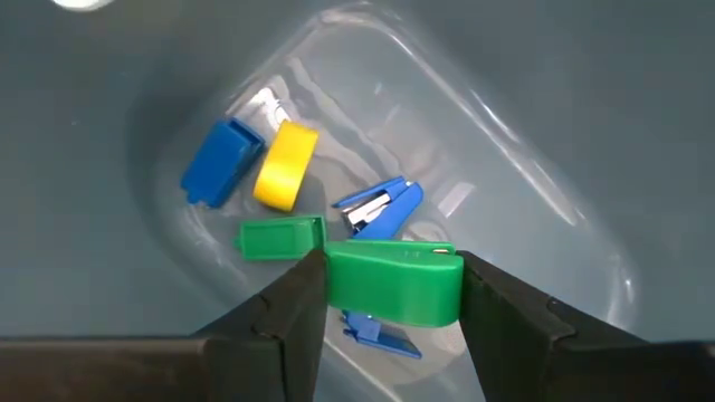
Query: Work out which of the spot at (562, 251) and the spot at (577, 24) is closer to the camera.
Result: The spot at (577, 24)
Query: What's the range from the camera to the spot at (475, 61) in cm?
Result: 17.2 cm
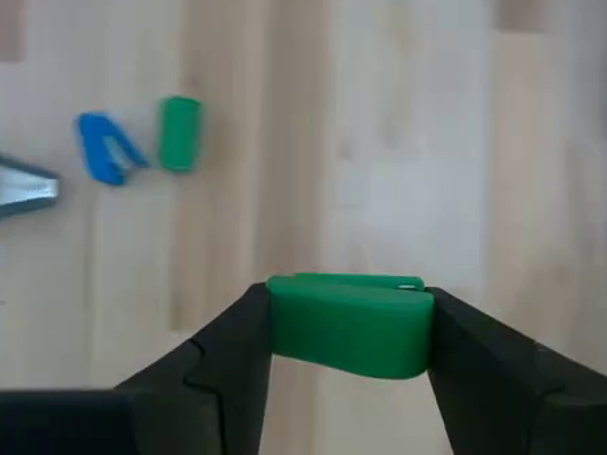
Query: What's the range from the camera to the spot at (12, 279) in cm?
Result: 23.9 cm
